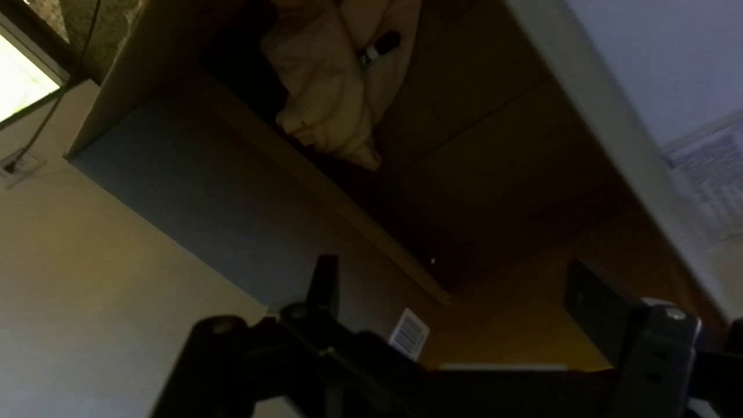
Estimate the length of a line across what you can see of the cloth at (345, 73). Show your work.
Real span ~ 16.6 cm
Opposite edges: (264, 54), (400, 86)
Apparent span = sqrt((400 - 264)**2 + (86 - 54)**2) = 140 px
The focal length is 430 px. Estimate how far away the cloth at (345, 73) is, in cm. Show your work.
Depth = focal length * real span / apparent span = 430 * 16.6 / 140 = 51.0 cm
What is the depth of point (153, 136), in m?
0.420
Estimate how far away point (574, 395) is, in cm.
8.8
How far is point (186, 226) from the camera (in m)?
0.425
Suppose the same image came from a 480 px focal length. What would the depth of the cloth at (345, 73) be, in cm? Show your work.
Depth = focal length * real span / apparent span = 480 * 16.6 / 140 = 56.9 cm
